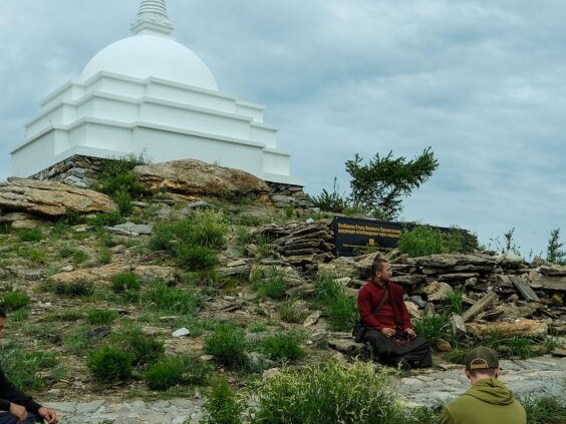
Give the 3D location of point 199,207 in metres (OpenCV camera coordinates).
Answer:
(-2.09, -0.08, 17.56)

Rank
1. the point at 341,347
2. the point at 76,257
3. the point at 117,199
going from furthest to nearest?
the point at 117,199 > the point at 76,257 > the point at 341,347

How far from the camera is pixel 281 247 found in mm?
14155

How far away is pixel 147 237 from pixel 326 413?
33.7ft

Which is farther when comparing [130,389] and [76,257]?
[76,257]

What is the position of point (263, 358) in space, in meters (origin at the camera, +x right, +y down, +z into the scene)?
(-0.22, 1.74, 7.95)

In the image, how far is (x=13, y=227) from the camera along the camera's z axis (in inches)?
612

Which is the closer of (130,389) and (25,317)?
(130,389)

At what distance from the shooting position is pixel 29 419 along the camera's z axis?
495 cm

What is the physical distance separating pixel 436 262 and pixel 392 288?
3.30m

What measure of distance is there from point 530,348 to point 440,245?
174 inches

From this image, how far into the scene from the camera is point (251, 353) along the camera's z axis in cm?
809

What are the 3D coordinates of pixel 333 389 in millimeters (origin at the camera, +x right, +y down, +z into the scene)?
(405, 1421, 5279)

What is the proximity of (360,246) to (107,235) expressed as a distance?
5.37 m

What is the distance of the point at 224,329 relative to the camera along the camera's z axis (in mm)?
8350

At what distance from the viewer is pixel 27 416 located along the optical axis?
4943 mm

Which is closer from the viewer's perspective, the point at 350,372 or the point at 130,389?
the point at 350,372

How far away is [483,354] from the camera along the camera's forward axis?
14.0 feet

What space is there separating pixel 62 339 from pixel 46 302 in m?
2.04

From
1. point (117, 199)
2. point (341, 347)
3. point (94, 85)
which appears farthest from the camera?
point (94, 85)

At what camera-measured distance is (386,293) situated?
880 centimetres

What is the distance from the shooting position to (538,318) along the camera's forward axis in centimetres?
1082

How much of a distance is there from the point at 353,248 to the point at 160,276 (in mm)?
4106
